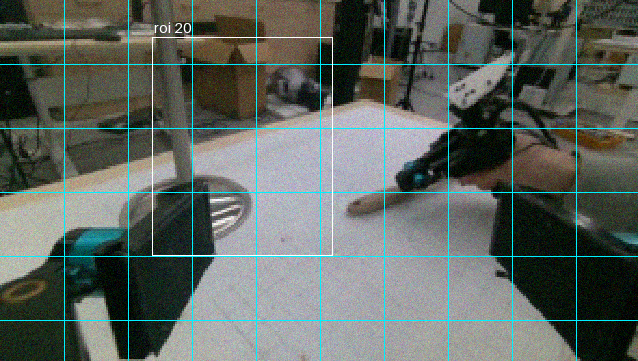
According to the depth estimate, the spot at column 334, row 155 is 0.56 m from the camera.
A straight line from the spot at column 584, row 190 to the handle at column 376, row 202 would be 0.23 m long.
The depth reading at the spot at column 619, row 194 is 0.34 m.
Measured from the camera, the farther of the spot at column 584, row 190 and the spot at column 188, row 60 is the spot at column 188, row 60.
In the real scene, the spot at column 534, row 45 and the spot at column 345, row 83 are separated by 2.60 m, point to point.
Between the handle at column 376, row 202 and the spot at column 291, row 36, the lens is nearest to the handle at column 376, row 202.
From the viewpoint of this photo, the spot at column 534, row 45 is 3.30 m away.
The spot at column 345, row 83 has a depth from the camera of 1.90 m.
